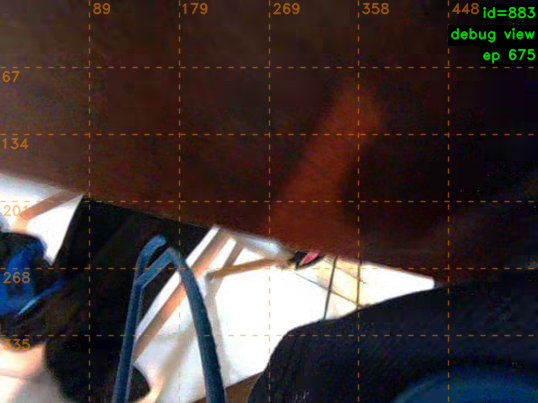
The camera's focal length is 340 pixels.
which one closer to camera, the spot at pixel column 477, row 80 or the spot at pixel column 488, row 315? spot at pixel column 488, row 315
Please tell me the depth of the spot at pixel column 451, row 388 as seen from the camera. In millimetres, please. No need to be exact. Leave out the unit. 70
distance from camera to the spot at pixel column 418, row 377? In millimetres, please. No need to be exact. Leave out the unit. 73
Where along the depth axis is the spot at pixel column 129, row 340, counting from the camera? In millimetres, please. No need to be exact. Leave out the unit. 125
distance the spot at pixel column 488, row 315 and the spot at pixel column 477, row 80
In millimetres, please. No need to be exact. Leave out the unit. 83
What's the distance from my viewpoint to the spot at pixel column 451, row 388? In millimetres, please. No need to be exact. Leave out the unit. 70
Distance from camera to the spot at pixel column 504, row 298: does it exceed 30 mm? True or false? true
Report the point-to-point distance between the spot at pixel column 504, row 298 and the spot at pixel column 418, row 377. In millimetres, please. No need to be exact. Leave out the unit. 26
